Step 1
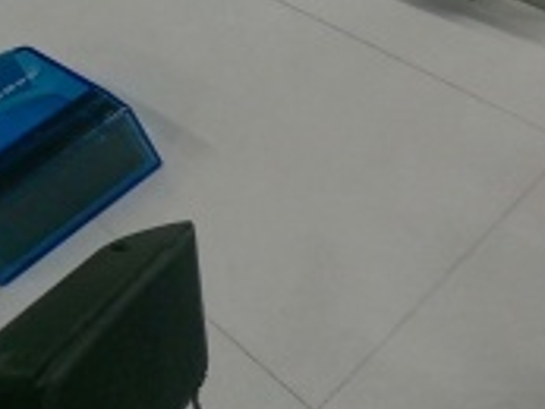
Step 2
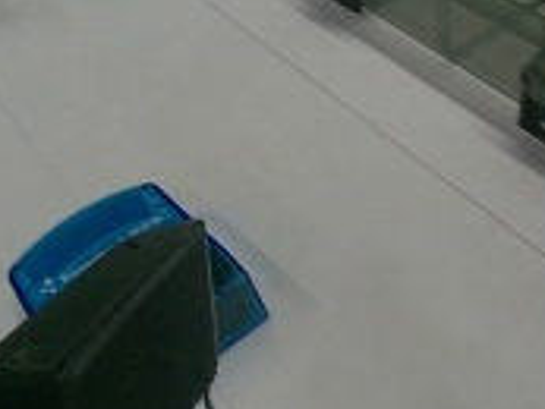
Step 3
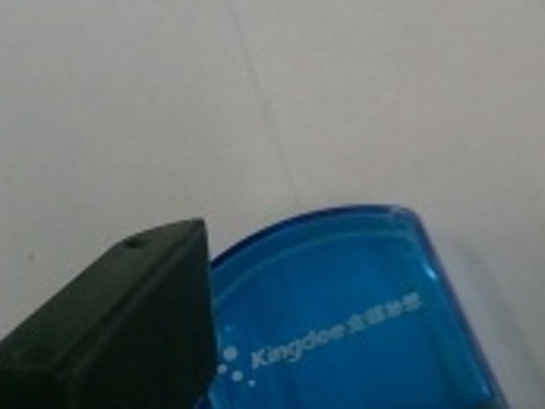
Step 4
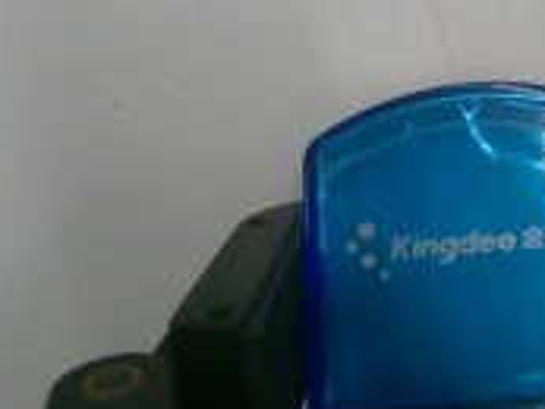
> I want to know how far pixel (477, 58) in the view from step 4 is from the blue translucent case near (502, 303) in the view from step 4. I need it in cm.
About 5.3 cm apart.
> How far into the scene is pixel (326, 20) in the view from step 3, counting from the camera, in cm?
I'd estimate 16.2 cm.
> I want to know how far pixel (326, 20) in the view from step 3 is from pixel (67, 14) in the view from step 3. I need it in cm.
Estimated: 6.1 cm.
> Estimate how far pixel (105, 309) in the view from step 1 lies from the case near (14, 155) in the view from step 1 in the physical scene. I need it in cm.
11.7 cm
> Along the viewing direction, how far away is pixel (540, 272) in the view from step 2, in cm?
Roughly 18.4 cm.
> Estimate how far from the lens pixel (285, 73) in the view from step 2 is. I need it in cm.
26.9 cm or so.
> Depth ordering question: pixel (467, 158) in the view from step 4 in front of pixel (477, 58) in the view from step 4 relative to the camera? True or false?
True.
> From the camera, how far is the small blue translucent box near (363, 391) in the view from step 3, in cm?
The camera is 11.3 cm from the small blue translucent box near (363, 391) in the view from step 3.
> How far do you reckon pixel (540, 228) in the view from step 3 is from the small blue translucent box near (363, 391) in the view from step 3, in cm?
The distance is about 5.4 cm.
